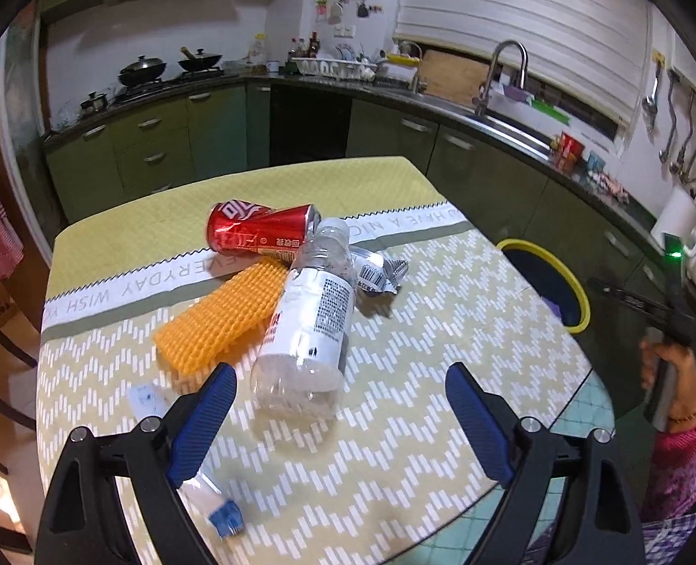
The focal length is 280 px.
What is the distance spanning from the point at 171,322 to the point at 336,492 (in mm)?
180

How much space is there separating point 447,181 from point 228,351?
36.77 inches

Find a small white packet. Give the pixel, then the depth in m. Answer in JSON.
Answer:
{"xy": [147, 397], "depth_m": 0.151}

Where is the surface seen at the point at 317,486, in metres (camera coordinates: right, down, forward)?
(-0.020, 0.137, 0.155)

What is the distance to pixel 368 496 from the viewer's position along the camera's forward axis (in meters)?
0.15

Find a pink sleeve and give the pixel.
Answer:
(675, 466)

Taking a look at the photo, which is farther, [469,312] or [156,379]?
[469,312]

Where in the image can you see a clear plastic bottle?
(310,312)

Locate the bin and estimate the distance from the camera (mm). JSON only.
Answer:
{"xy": [560, 284], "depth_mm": 480}

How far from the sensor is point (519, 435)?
0.07m

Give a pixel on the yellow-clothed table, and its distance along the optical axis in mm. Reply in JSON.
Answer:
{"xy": [389, 450], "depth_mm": 179}

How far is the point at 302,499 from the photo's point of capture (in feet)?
0.48

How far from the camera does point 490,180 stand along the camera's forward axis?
80.4 centimetres

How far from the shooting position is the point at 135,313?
0.23m

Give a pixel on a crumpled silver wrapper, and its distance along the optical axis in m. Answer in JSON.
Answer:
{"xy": [380, 270], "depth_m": 0.261}

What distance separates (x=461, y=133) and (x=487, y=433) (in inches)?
37.60

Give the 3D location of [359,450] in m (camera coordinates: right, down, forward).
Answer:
(0.009, 0.120, 0.177)

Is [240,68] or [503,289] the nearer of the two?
[503,289]

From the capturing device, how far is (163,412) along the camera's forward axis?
0.15 meters

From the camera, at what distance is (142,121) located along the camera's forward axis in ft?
3.38

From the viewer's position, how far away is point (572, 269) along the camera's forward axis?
71.5cm

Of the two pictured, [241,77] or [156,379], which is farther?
[241,77]

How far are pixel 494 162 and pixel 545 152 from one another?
28.9 centimetres
